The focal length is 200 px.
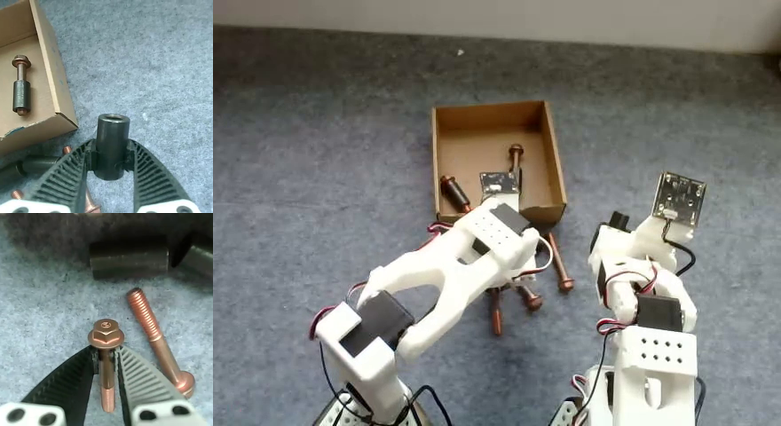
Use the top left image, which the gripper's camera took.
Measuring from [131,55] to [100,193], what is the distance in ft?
0.514

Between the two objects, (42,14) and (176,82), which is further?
(42,14)

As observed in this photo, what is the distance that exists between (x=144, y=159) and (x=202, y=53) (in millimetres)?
175

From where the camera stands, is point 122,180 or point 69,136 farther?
point 69,136

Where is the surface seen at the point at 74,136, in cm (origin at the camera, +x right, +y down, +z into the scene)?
(-3.4, 3.3, 21.9)

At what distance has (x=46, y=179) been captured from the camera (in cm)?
8.7

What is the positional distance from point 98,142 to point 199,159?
12.2cm

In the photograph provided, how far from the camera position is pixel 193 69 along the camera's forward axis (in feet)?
0.715

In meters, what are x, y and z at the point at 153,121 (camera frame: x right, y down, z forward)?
(0.050, 0.016, 0.207)

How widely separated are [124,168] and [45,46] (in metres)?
0.148

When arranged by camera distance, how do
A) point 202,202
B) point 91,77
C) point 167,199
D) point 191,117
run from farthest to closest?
point 91,77, point 191,117, point 202,202, point 167,199

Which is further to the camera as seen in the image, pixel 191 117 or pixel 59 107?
pixel 191 117

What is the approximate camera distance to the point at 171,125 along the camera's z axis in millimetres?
202

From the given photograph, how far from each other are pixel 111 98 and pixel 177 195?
156 mm

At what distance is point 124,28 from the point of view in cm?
25.6

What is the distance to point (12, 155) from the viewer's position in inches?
8.89

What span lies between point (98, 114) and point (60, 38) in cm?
12.1

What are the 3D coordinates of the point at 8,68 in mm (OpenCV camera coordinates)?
(-125, -48, 267)

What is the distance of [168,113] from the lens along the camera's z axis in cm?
20.7

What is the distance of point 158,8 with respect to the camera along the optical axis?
0.257 metres

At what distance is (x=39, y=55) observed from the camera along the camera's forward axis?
0.266 metres

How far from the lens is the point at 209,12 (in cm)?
24.0

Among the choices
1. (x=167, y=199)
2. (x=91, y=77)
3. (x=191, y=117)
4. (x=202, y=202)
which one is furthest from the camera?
(x=91, y=77)
